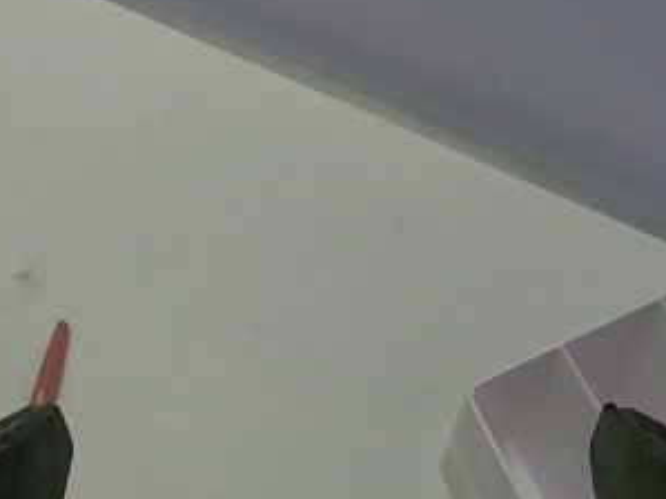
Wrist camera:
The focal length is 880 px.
Input: Quick one: depth of the spot at pixel (341,74)?
A: 69.9 centimetres
B: 34.1 centimetres
C: 143.3 centimetres
Output: A
Input: what is distance of the spot at pixel (595,353) to the camera
A: 83.1 centimetres
B: 44.4 centimetres
Output: B
Input: Give me the depth of the white tray at (504,488).
A: 40.3 centimetres
B: 59.5 centimetres
Output: A
Input: I need to know: is the spot at pixel (591,223) nearer the camera than the spot at pixel (453,477) is?
A: Yes
B: No
Output: B
Input: Estimate depth: the spot at pixel (279,486).
A: 45.5 centimetres
B: 8.7 centimetres
C: 26.2 centimetres
D: 15.0 centimetres
Output: A
Input: Depth estimate for the spot at pixel (41,217), please.
A: 118.4 centimetres
B: 55.3 centimetres
C: 25.8 centimetres
D: 253.7 centimetres
Output: B
